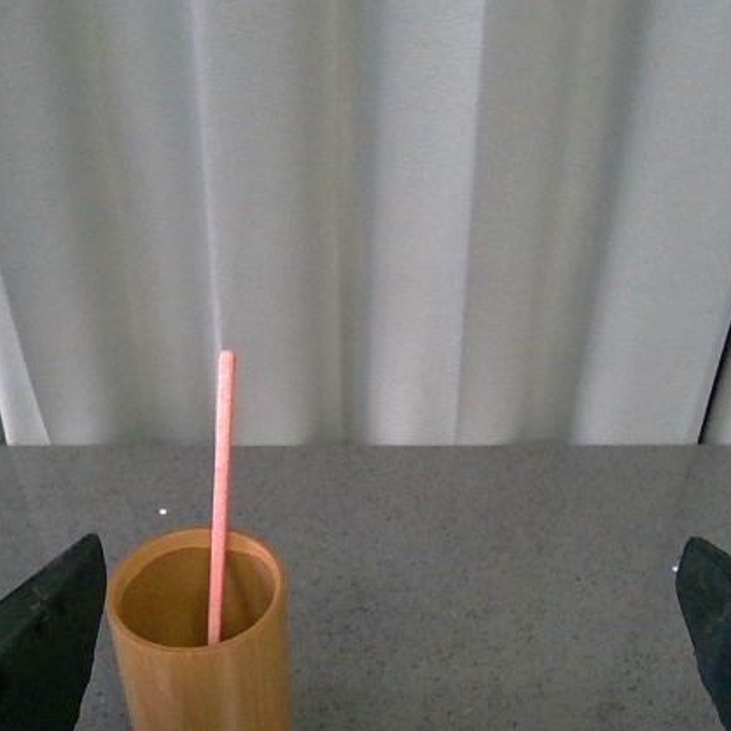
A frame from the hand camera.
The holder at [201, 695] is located 230 mm from the end effector's fingertips.
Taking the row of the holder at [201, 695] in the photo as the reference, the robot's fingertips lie above it.
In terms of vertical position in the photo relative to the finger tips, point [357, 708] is further down.
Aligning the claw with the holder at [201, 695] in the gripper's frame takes 59 mm left and 189 mm down.
